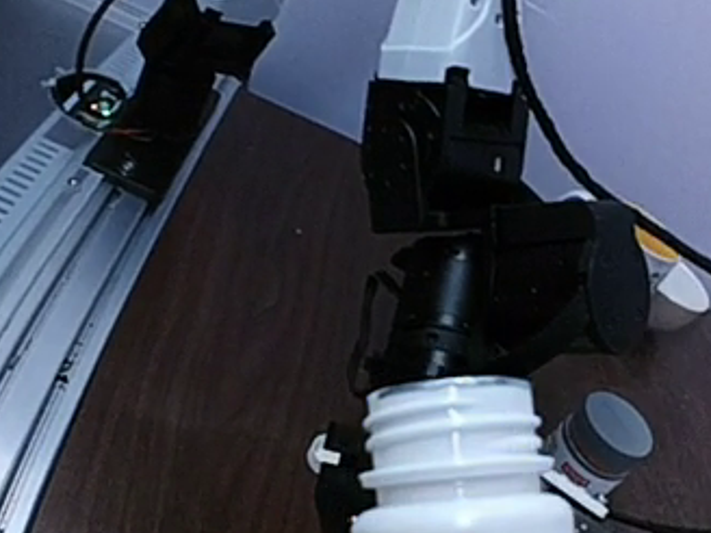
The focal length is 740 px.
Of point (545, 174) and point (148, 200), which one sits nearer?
point (148, 200)

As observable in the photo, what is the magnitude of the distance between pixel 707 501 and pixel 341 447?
1.388 feet

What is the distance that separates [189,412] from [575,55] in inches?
22.94

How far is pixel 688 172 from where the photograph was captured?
0.848 metres

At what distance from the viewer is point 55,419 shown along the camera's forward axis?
37.8cm

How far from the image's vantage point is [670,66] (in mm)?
767

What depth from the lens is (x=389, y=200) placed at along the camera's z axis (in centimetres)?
35.7

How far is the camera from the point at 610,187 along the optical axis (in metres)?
0.866

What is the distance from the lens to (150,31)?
1.782 ft

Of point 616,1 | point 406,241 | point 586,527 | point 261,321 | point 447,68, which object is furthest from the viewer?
point 616,1

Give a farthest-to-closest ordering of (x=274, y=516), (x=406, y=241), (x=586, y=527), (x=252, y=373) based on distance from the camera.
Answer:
(x=406, y=241) → (x=252, y=373) → (x=274, y=516) → (x=586, y=527)

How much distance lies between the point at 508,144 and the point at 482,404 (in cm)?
29.7

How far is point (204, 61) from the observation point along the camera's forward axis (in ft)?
1.803

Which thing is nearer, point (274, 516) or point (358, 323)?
point (274, 516)

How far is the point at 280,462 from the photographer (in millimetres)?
429

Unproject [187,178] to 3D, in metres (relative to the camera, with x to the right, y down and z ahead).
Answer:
(-0.140, -0.071, 0.599)

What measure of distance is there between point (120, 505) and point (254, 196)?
32.4 cm

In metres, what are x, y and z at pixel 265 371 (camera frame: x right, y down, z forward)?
(-0.060, 0.069, 0.479)

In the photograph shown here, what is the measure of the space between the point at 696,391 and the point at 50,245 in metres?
0.630

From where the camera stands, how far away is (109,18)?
73.4cm

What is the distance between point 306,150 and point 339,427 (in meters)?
0.442

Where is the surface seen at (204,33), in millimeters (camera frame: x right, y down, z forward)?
(-114, -169, 517)

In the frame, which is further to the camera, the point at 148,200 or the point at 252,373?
the point at 148,200
